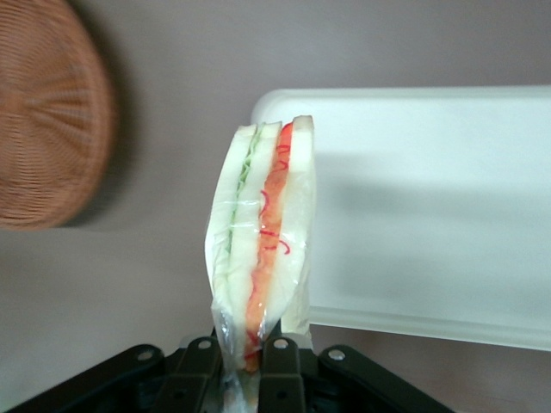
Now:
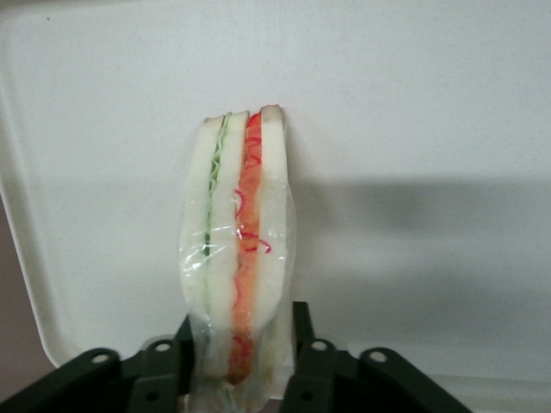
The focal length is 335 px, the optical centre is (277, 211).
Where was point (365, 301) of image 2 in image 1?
[473, 279]
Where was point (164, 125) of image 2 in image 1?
[366, 167]
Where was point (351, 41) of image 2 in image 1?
[490, 133]
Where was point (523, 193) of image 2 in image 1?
out of view
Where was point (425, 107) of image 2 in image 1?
[528, 172]
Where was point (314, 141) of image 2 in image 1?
[458, 185]
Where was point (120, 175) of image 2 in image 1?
[331, 193]
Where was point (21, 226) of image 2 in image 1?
hidden
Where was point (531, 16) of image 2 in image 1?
out of view
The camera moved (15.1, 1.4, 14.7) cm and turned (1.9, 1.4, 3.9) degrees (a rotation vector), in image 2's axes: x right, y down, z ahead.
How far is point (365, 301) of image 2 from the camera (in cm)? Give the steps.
In image 1: (473, 279)
Lens distortion: small
Corrected for the turn = (473, 279) rotated by (-1.9, -1.4, -3.9) degrees = (468, 276)
Disparity in x = 468 - 365 = 103 px
Pixels from centre = 468 - 277 = 191 px
Depth = (focal length * move right - pixels from centre * move ahead) / disparity = (335 * 15.1 - 191 * 14.7) / 103 = (5058.5 - 2807.7) / 103 = 2250.8 / 103 = 21.9 cm
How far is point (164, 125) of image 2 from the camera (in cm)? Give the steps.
In image 1: (366, 167)
Lens distortion: small
Corrected for the turn = (366, 167) rotated by (-1.9, -1.4, -3.9) degrees = (354, 173)
Disparity in x = 354 - 164 = 190 px
Pixels from centre = 354 - 277 = 77 px
Depth = (focal length * move right - pixels from centre * move ahead) / disparity = (335 * 15.1 - 77 * 14.7) / 190 = (5058.5 - 1131.9) / 190 = 3926.6 / 190 = 20.7 cm
